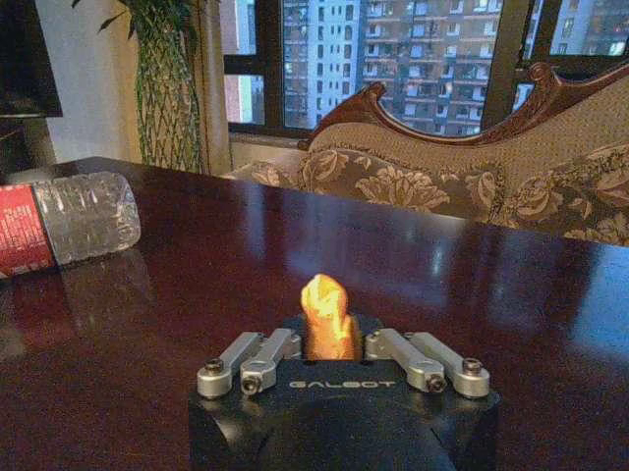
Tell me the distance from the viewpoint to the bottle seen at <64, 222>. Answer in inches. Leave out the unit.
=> 10.3
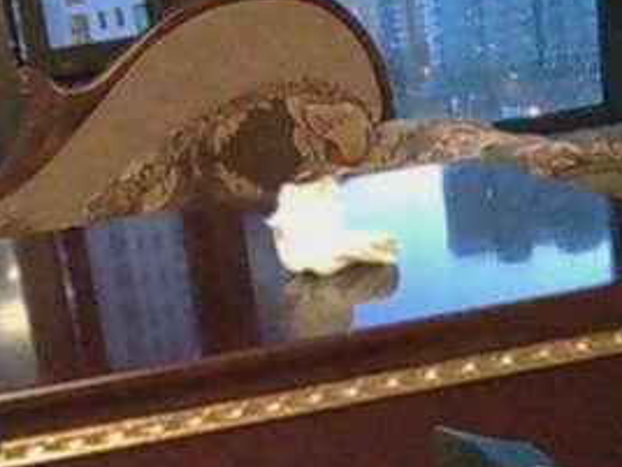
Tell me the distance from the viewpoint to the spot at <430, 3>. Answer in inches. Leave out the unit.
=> 106.4
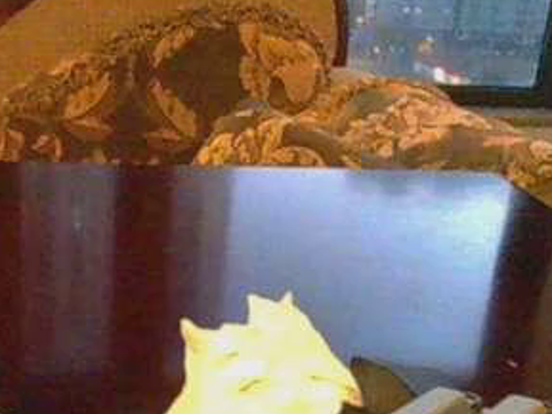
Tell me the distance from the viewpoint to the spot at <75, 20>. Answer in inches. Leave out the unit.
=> 54.8
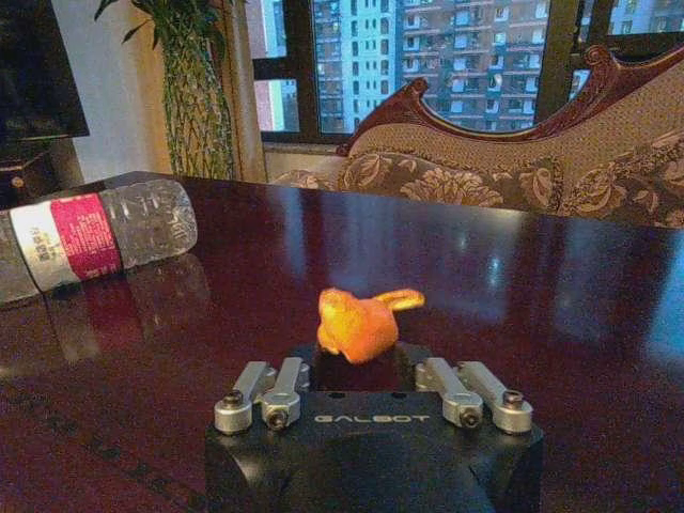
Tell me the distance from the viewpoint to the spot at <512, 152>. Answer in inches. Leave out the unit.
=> 50.9
